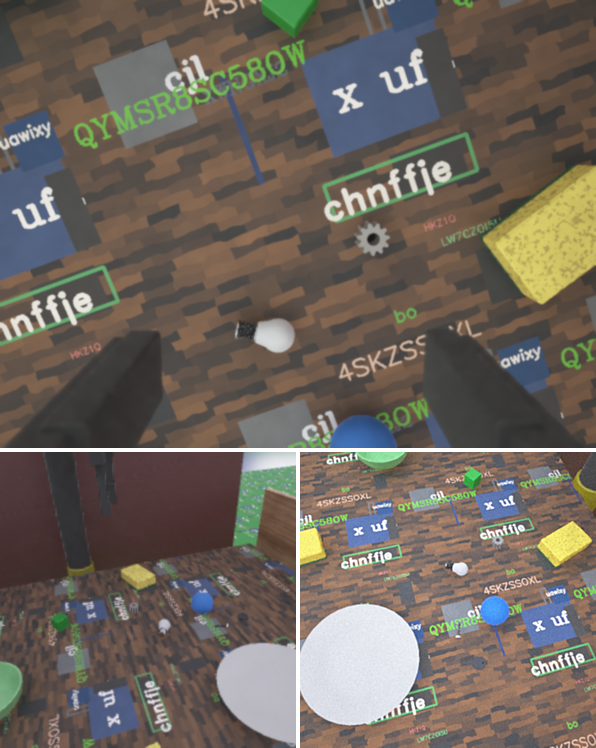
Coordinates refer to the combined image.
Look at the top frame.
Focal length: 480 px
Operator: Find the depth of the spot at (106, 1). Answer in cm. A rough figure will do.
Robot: 38 cm
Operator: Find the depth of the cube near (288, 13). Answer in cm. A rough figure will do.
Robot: 35 cm
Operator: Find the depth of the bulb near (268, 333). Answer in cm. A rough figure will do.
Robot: 39 cm
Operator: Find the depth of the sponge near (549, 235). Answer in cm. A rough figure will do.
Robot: 37 cm
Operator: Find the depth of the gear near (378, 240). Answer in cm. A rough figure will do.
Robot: 40 cm
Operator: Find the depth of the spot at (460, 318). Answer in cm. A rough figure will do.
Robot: 42 cm
